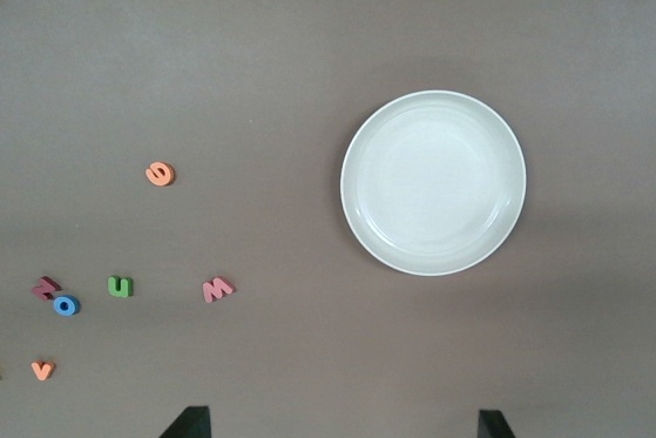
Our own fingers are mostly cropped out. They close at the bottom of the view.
Robot, how far forward along the tool axis is the plate at 434,173 from your fingertips? Give it in centimeters.
Answer: 35.0 cm.
Please state the horizontal and vertical adjustment that aligns the gripper's axis with the plate at 434,173. Give it in centimeters.
Answer: 7.6 cm right and 10.9 cm up.
